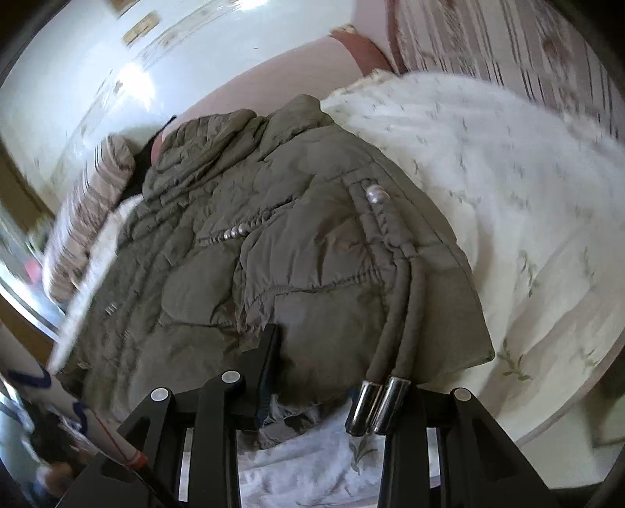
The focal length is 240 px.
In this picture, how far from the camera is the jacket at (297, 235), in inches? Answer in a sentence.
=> The scene depth at the jacket at (297, 235) is 5.4 inches.
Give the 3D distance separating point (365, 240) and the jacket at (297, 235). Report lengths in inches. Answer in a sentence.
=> The estimated distance from the jacket at (297, 235) to point (365, 240) is 1.6 inches.
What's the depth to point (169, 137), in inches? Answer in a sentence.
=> Seen from the camera, point (169, 137) lies at a depth of 15.6 inches.
